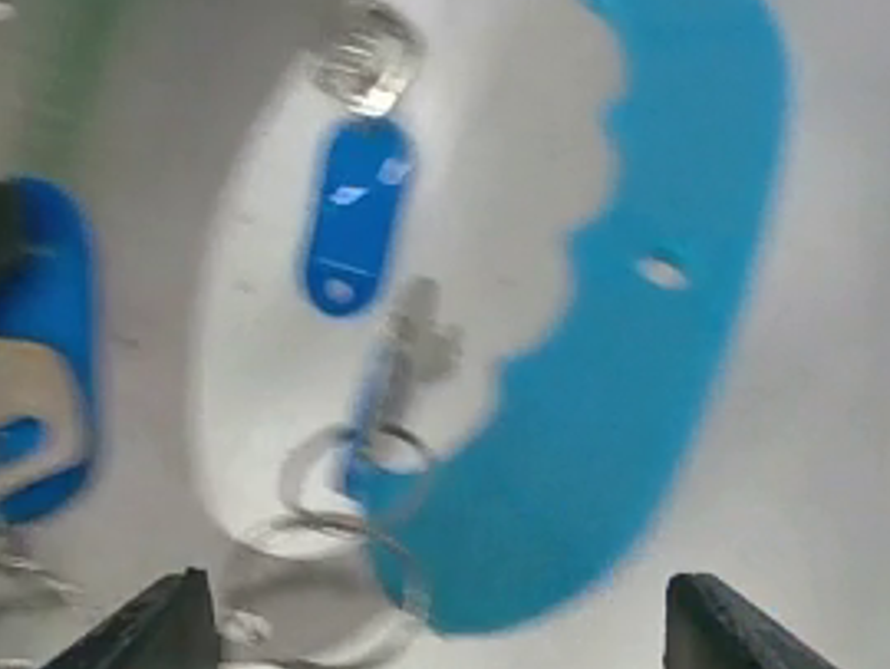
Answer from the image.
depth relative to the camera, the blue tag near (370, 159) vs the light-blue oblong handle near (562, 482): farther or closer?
farther
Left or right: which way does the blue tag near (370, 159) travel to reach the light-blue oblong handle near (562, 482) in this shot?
right
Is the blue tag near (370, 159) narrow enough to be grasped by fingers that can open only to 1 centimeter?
no
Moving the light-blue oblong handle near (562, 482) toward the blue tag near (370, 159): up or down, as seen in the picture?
up
